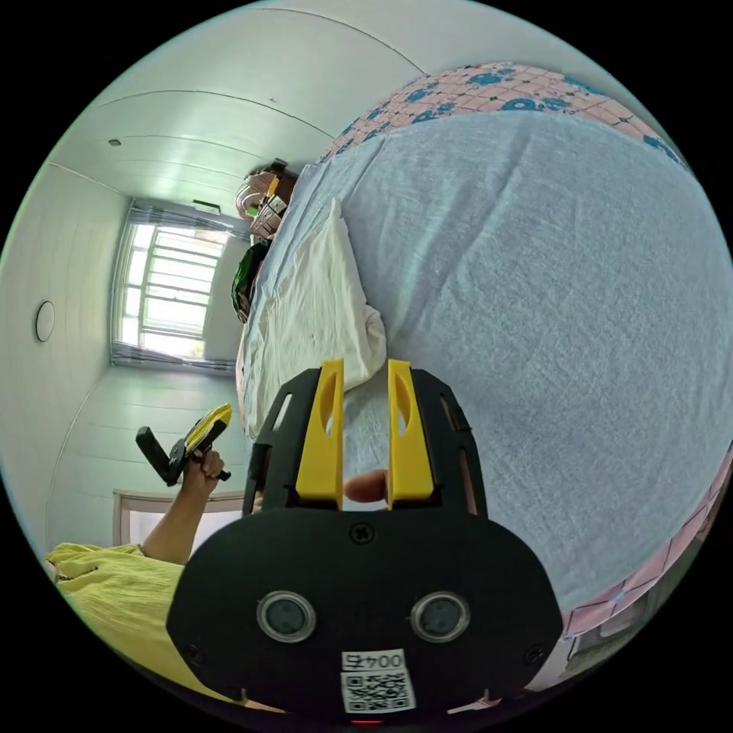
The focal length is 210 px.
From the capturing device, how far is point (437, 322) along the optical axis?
0.527ft

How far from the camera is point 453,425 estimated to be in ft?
0.26

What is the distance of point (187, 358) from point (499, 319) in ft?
13.71

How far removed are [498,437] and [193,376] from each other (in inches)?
161.79

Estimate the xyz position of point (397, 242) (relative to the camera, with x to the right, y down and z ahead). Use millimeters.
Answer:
(31, -138, 204)

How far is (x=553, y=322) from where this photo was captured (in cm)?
9.6

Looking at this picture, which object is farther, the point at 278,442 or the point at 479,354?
the point at 479,354

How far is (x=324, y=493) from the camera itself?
5.8 cm

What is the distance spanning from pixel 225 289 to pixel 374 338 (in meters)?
3.66

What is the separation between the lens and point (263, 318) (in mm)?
579

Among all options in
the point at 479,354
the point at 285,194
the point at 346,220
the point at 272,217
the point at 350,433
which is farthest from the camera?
the point at 272,217

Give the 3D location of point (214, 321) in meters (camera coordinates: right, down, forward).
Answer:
(-2.505, -0.811, 2.875)

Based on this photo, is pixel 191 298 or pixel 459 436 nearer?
pixel 459 436

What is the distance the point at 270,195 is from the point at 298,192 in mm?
732

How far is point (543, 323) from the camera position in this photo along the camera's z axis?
0.331 ft

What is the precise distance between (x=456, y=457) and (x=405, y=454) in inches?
0.73

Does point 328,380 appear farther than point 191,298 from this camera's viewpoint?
No

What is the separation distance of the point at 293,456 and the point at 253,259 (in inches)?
72.07

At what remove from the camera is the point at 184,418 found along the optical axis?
2.19 m

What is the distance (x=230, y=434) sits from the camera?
2357 millimetres

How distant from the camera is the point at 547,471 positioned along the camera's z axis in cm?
8.9

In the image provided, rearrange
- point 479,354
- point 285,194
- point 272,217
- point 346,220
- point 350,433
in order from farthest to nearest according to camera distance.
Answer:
point 272,217, point 285,194, point 346,220, point 350,433, point 479,354

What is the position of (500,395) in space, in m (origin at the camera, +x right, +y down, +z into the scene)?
(0.084, 0.016, 0.119)
